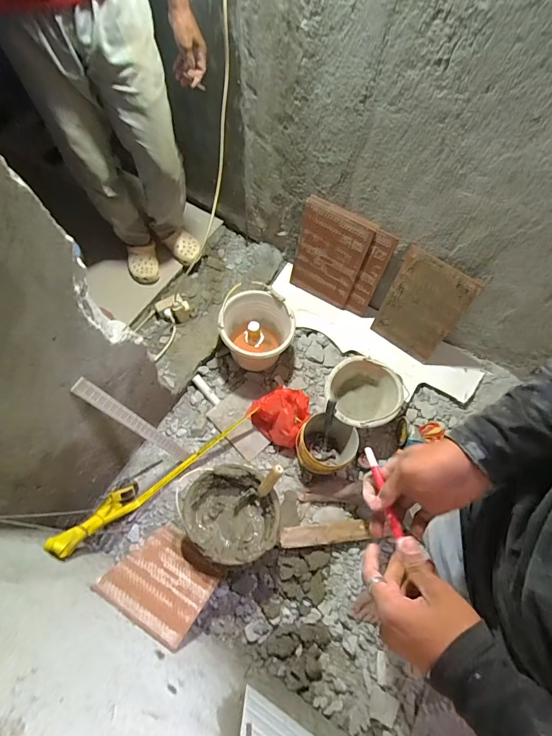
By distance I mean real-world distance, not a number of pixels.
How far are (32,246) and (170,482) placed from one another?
2.855ft

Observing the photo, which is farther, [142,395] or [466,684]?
[142,395]

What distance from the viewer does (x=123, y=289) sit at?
4.662 ft

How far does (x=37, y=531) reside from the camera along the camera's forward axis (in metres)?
0.94

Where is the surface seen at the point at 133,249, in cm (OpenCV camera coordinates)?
(-52.3, -43.1, 142.7)

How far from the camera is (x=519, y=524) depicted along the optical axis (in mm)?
386

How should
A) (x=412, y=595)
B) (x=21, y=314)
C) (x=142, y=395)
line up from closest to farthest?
(x=412, y=595) < (x=21, y=314) < (x=142, y=395)

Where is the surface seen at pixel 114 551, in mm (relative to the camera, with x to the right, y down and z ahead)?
(-513, 587, 1200)

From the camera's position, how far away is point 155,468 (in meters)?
1.28

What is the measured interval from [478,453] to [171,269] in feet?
4.36

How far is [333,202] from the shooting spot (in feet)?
3.91

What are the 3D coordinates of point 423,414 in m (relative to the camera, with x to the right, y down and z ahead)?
(0.530, 0.171, 1.368)

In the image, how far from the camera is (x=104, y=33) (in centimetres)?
84.2

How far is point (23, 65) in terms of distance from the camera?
0.86 meters

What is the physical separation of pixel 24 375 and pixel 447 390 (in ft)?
4.17

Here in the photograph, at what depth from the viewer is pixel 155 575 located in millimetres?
993

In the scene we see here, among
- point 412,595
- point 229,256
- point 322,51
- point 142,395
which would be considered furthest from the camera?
point 229,256

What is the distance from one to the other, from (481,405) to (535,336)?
28.8 cm

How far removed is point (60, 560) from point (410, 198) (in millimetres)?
1284

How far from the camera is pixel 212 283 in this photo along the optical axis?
5.023 ft

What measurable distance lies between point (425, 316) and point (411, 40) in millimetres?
729

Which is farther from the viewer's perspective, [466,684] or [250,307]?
[250,307]

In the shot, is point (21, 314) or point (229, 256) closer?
point (21, 314)
